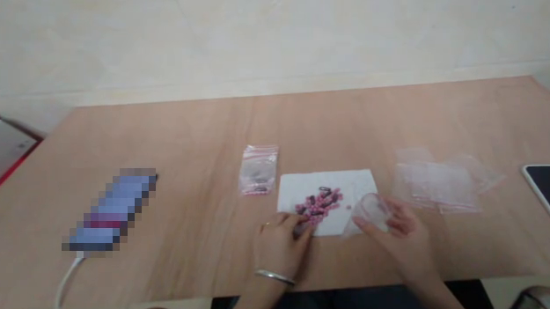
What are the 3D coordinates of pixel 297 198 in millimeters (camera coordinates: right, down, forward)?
(43, 98, 552)

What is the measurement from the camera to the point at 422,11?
0.463 m

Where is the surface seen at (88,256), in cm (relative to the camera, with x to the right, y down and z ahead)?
(-28.2, 19.5, 57.2)

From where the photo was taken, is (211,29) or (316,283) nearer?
(316,283)

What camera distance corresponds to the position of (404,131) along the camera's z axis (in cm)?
59.4

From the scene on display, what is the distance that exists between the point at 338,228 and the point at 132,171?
0.390 metres

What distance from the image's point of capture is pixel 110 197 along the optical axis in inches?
23.84

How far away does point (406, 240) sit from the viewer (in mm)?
361

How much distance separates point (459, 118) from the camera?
0.587 metres

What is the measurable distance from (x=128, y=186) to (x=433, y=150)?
0.578 m

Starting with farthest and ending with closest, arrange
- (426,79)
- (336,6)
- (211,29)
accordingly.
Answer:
(426,79)
(211,29)
(336,6)

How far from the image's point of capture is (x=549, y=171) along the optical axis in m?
0.474

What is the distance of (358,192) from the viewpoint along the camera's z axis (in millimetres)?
536

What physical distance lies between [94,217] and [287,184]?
330 mm

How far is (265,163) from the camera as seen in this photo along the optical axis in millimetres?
605

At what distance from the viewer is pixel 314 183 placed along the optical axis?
565 mm

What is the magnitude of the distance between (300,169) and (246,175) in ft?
0.336

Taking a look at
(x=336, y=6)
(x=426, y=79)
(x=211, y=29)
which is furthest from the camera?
(x=426, y=79)

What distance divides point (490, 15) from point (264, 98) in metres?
0.578

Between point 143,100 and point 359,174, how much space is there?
1.944ft

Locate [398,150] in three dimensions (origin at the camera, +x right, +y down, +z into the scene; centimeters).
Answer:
(24.7, -0.7, 56.3)
